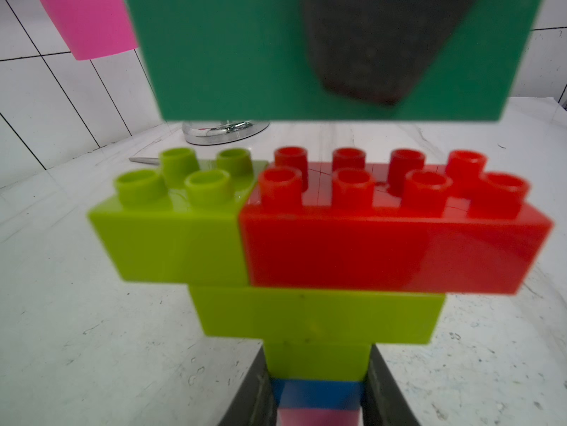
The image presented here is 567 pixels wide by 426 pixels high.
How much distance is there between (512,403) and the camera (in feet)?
0.28

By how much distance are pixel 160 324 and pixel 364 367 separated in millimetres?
126

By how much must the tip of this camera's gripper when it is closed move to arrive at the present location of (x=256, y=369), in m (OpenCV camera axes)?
(-0.023, -0.001, -0.010)

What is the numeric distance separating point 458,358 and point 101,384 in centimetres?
17.3

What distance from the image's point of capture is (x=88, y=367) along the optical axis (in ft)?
0.46

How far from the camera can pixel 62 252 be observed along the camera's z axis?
8.89 inches

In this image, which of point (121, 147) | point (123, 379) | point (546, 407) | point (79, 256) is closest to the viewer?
point (546, 407)

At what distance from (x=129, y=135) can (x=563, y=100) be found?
0.79m

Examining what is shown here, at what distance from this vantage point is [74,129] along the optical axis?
430 mm

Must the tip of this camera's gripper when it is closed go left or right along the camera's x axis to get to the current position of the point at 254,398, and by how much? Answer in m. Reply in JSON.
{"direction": "left", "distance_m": 0.022}

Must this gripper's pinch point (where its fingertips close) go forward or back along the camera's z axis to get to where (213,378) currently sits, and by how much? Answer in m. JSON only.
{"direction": "forward", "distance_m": 0.025}

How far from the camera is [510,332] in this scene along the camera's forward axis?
10.5 cm

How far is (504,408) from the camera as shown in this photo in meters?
0.09

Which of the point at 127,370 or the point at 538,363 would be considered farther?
the point at 127,370

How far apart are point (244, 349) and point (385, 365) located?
0.07 m

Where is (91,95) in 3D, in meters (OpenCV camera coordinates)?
(-0.308, -0.179, 0.441)

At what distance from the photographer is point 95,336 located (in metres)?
0.15

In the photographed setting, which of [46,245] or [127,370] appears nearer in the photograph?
[127,370]

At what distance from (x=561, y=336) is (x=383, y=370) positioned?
106mm

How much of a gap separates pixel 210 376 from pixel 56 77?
0.49m

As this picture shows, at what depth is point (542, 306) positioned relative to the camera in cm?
11.1

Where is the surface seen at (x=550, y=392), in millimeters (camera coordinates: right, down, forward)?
(113, 72, 85)

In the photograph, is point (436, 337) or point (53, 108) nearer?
point (436, 337)

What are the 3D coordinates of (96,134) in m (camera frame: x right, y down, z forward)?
(-0.307, -0.123, 0.451)

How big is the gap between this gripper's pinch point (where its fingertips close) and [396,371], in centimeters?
4.3

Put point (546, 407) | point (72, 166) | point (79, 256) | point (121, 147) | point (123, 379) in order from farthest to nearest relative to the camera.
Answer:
point (121, 147) → point (72, 166) → point (79, 256) → point (123, 379) → point (546, 407)

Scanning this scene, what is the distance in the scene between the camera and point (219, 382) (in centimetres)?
11.7
